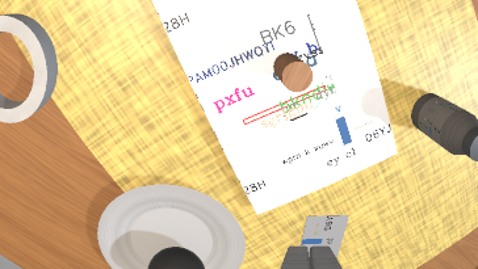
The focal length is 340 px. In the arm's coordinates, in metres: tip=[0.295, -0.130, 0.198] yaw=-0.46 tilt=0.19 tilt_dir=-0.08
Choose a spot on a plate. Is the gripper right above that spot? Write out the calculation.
Plate: at (166, 226)
Going straight down, the gripper lands at: (245, 79)
Offset right in the picture ≈ -0.092 m
Offset up in the picture ≈ -0.166 m
Picture right, in the arm's axes = (cos(yaw), sin(yaw)) = (cos(-0.46), sin(-0.46)) = (0.896, -0.444)
Picture up, in the arm's axes = (-sin(yaw), cos(yaw)) = (0.444, 0.896)
Move = offset right × picture right + offset up × picture up = -0.092 × (0.896, -0.444) + (-0.166) × (0.444, 0.896) = (-0.156, -0.108) m
Goal = tip + move = (0.295, -0.130) + (-0.156, -0.108) = (0.139, -0.238) m
Distance to move = √((-0.156)² + (-0.108)²) = 0.190 m
Lined up (within 0.02 m)? 0.190 ≥ 0.02, so no
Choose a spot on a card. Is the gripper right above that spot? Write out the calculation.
Card: at (325, 231)
Going straight down, the gripper lands at: (245, 79)
Offset right in the picture ≈ 0.095 m
Offset up in the picture ≈ -0.194 m
Picture right, in the arm's axes = (cos(yaw), sin(yaw)) = (cos(-0.46), sin(-0.46)) = (0.896, -0.444)
Picture up, in the arm's axes = (-sin(yaw), cos(yaw)) = (0.444, 0.896)
Move = offset right × picture right + offset up × picture up = 0.095 × (0.896, -0.444) + (-0.194) × (0.444, 0.896) = (-0.001, -0.216) m
Goal = tip + move = (0.295, -0.130) + (-0.001, -0.216) = (0.294, -0.346) m
Distance to move = √((-0.001)² + (-0.216)²) = 0.216 m
Lined up (within 0.02 m)? 0.216 ≥ 0.02, so no
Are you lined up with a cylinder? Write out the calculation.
Cylinder: at (293, 72)
Going straight down, the gripper lands at: (245, 79)
Offset right in the picture ≈ 0.034 m
Offset up in the picture ≈ 0.015 m
Picture right, in the arm's axes = (cos(yaw), sin(yaw)) = (cos(-0.46), sin(-0.46)) = (0.896, -0.444)
Picture up, in the arm's axes = (-sin(yaw), cos(yaw)) = (0.444, 0.896)
Move = offset right × picture right + offset up × picture up = 0.034 × (0.896, -0.444) + 0.015 × (0.444, 0.896) = (0.037, -0.002) m
Goal = tip + move = (0.295, -0.130) + (0.037, -0.002) = (0.332, -0.132) m
Distance to move = √(0.037² + (-0.002)²) = 0.037 m
Lined up (within 0.02 m)? 0.037 ≥ 0.02, so no
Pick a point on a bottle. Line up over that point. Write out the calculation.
Bottle: at (451, 126)
Going straight down, the gripper lands at: (245, 79)
Offset right in the picture ≈ 0.189 m
Offset up in the picture ≈ -0.034 m
Picture right, in the arm's axes = (cos(yaw), sin(yaw)) = (cos(-0.46), sin(-0.46)) = (0.896, -0.444)
Picture up, in the arm's axes = (-sin(yaw), cos(yaw)) = (0.444, 0.896)
Move = offset right × picture right + offset up × picture up = 0.189 × (0.896, -0.444) + (-0.034) × (0.444, 0.896) = (0.154, -0.114) m
Goal = tip + move = (0.295, -0.130) + (0.154, -0.114) = (0.449, -0.244) m
Distance to move = √(0.154² + (-0.114)²) = 0.192 m
Already lined up (within 0.02 m)? 0.192 ≥ 0.02, so no
